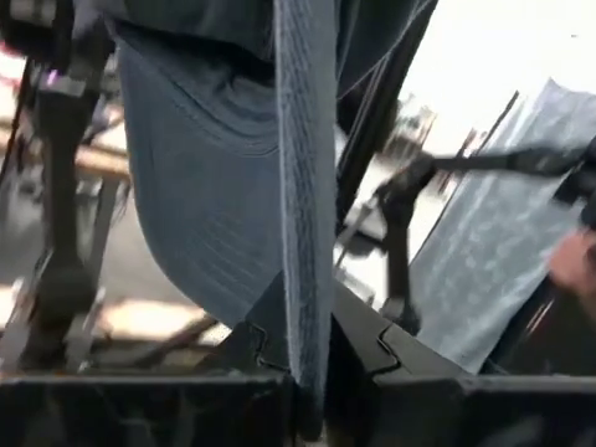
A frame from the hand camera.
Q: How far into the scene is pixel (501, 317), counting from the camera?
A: 2.30 meters
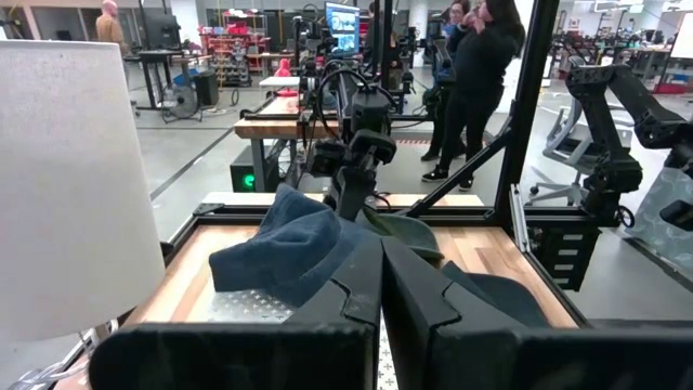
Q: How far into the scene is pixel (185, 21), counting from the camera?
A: 5.15 meters
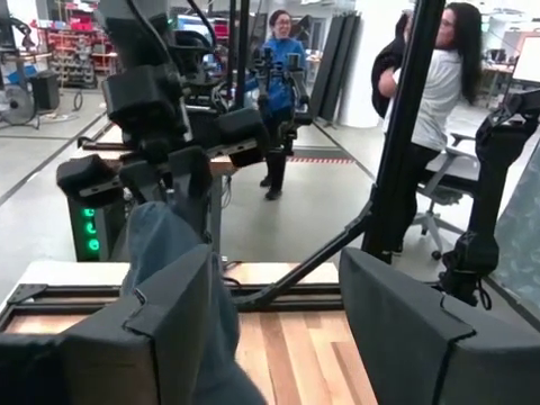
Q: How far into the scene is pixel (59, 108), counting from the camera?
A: 5.74 meters
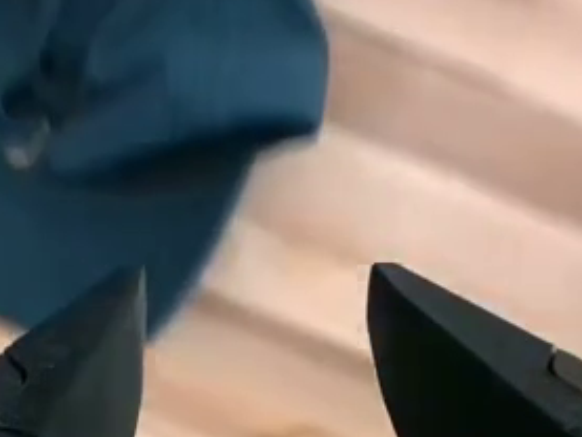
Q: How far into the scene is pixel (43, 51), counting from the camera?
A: 0.26 meters
